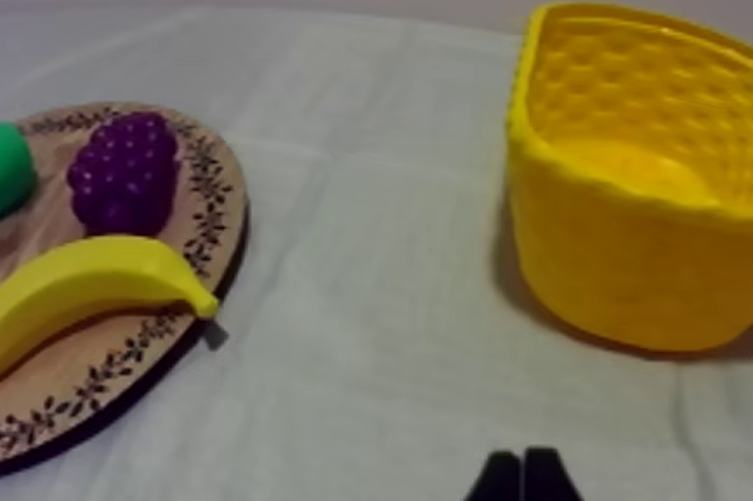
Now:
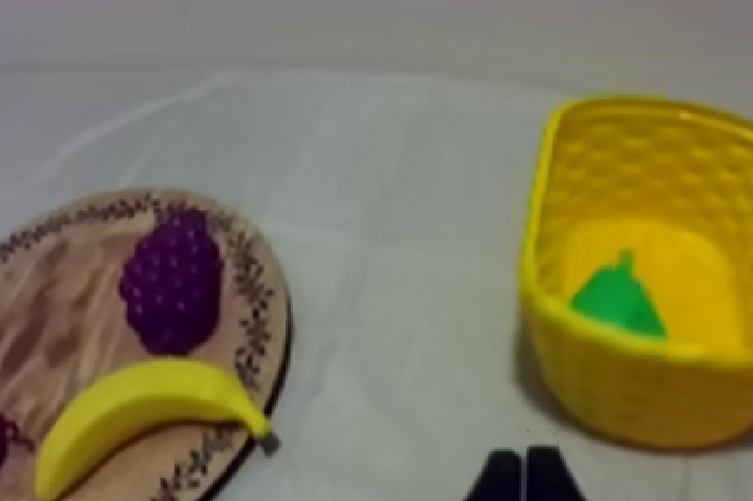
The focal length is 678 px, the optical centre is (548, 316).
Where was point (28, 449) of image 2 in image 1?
out of view
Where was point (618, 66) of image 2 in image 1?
hidden
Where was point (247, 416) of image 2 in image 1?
[191, 293]
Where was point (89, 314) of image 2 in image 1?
[33, 217]
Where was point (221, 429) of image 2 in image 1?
[162, 315]
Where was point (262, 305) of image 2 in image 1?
[219, 200]
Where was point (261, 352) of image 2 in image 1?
[213, 242]
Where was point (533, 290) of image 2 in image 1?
[523, 135]
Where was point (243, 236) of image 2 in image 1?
[204, 141]
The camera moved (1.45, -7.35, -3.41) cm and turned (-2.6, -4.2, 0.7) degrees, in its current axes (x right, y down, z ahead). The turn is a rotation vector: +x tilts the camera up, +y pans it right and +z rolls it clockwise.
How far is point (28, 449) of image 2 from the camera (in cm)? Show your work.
Match in image 1: out of view, so can't triangulate
Estimated depth ~ 31.3 cm
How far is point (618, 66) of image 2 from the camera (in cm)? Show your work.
Match in image 1: hidden, so can't triangulate
Estimated depth ~ 58.8 cm
